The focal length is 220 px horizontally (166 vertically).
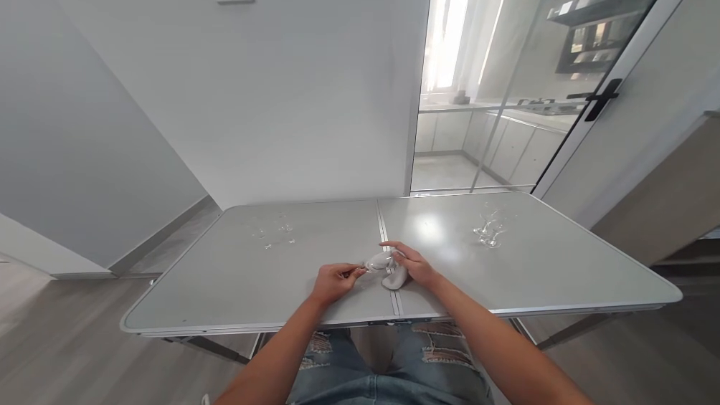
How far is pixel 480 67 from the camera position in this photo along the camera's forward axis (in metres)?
2.555

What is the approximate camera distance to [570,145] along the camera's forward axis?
3.334ft

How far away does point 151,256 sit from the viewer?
1.782 meters

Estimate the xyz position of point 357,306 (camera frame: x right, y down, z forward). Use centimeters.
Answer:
(-0.4, 30.2, 45.4)

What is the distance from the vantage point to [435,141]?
2.992m

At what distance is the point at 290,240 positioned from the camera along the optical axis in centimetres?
67.4

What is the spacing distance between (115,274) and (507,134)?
3481 mm

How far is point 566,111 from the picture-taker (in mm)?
1867

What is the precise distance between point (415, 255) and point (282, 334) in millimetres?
318

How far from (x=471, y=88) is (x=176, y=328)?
336.6 centimetres

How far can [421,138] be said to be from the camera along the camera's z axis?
9.787ft

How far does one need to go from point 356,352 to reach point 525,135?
7.645 feet

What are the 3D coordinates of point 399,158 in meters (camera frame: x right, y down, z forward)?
(0.133, -0.191, 0.762)

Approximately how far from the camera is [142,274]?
1477 mm

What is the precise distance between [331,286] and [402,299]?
0.166 metres

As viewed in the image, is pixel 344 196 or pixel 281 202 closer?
pixel 344 196

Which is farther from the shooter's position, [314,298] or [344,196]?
[344,196]

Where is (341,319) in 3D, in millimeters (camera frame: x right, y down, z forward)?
(-38, 322, 427)

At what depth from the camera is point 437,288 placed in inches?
16.66

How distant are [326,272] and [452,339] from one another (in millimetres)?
339
